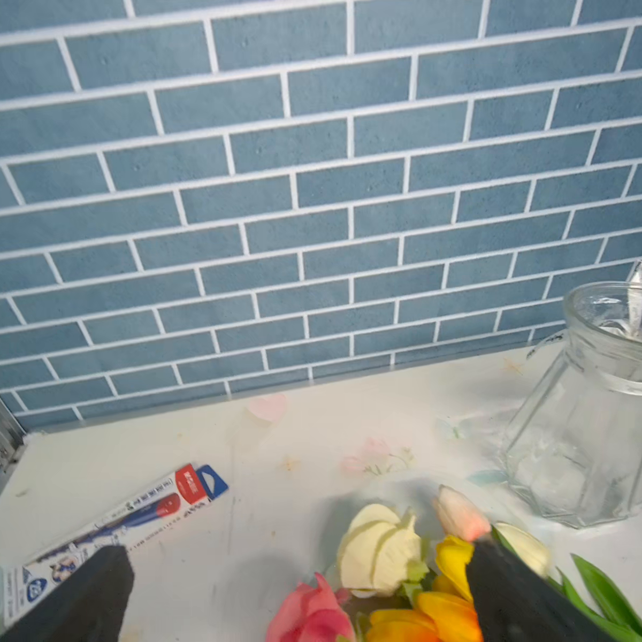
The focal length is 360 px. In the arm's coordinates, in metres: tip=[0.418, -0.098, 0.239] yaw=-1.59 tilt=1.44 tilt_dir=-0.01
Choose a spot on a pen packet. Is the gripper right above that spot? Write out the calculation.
Pen packet: at (130, 527)
Spot straight below the gripper: below the image
Error right in the image ≈ -0.182 m
Error up in the image ≈ 0.148 m
Image right, in the arm's axes = (cos(yaw), sin(yaw)) = (cos(-1.59), sin(-1.59)) = (-0.019, -1.000)
Image up, in the arm's axes = (-sin(yaw), cos(yaw)) = (1.000, -0.019)
Move = error right × image right + error up × image up = -0.182 × (-0.019, -1.000) + 0.148 × (1.000, -0.019) = (0.151, 0.179) m
Goal = tip + move = (0.418, -0.098) + (0.151, 0.179) = (0.569, 0.081) m
Length of the move = √(0.151² + 0.179²) = 0.234 m
Lined up (within 0.02 m)? 0.234 ≥ 0.02, so no
